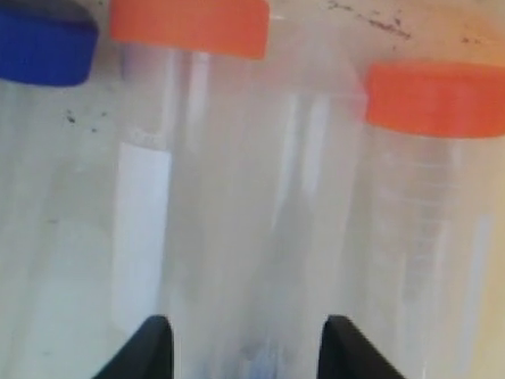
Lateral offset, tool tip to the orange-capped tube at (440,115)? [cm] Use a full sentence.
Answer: Laterally, the orange-capped tube at (440,115) lies away from the gripper tips by 4.2 cm right.
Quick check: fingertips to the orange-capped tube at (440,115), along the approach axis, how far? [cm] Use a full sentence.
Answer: The forward distance from the fingertips along the gripper's axis to the orange-capped tube at (440,115) is 2.1 cm.
